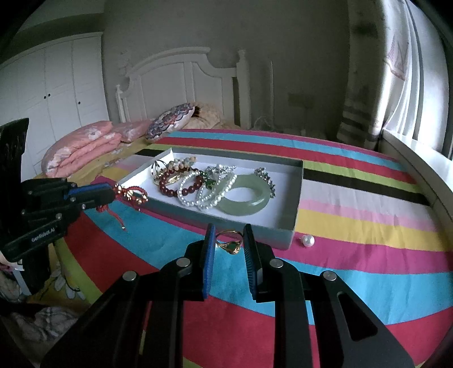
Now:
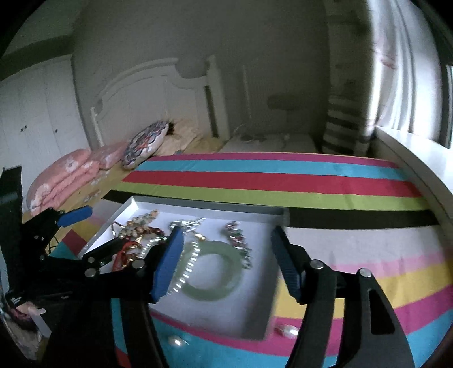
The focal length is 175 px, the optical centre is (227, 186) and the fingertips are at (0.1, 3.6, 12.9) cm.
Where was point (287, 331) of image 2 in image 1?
[307, 240]
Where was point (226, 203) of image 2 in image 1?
[254, 156]
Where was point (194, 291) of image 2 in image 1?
[230, 204]
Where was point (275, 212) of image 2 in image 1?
[295, 164]
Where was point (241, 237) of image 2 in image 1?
[267, 177]
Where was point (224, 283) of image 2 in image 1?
[256, 200]
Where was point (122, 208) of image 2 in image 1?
[161, 155]
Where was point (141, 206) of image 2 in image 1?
[179, 155]
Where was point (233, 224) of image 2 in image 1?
[261, 168]
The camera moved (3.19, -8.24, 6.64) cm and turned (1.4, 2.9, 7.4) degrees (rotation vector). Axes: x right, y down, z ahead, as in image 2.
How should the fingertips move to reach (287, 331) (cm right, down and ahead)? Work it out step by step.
Same point in image 1: (307, 240)
Lens distortion: too large to triangulate
Estimated depth ≈ 11.3 cm
Right of the camera ≈ 5.5 cm
Down from the camera ≈ 13.5 cm
Offset = (right, down, depth) - fingertips = (5.5, 13.5, 11.3) - (0.1, 3.6, 12.9) = (5.4, 9.9, -1.6) cm
Would closing now pinch that exact spot? no
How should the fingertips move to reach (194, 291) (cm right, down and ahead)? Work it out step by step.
Same point in image 1: (230, 204)
Lens distortion: too large to triangulate
Estimated depth ≈ 16.0 cm
Right of the camera ≈ -3.6 cm
Down from the camera ≈ 11.2 cm
Offset = (right, down, depth) - fingertips = (-3.6, 11.2, 16.0) - (0.1, 3.6, 12.9) = (-3.7, 7.6, 3.1) cm
Would closing now pinch that exact spot? no
